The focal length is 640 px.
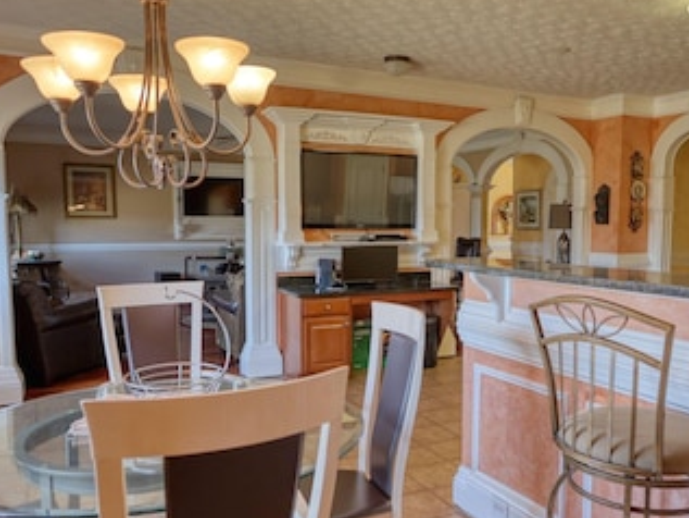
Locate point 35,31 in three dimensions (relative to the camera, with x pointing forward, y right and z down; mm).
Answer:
(4544, -2009, -1499)

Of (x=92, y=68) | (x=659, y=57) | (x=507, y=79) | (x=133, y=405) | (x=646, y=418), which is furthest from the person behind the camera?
(x=507, y=79)

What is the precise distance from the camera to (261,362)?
17.3 feet

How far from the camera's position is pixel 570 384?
2220mm

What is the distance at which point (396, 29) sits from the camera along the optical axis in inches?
163

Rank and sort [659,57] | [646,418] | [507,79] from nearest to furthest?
1. [646,418]
2. [659,57]
3. [507,79]

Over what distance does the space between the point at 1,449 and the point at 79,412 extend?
0.98 feet

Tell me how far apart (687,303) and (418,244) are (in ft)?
13.3

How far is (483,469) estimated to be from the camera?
271 centimetres

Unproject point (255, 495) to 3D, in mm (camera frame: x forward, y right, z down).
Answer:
(1108, -147, 404)

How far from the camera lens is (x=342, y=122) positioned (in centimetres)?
540

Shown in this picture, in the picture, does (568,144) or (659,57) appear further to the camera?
(568,144)

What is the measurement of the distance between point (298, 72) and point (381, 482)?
382cm

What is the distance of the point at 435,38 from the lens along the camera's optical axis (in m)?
4.31

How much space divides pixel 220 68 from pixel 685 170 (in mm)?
6349

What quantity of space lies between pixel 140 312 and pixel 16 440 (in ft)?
2.99

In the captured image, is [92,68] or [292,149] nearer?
[92,68]

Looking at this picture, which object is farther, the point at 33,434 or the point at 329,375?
the point at 33,434

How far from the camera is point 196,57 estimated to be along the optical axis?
2.04 metres

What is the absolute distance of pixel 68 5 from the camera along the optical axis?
156 inches

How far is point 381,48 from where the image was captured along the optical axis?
15.2 feet

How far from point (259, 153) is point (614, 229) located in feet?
11.4

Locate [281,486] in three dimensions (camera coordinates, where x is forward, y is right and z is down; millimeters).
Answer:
(1132, -105, 400)
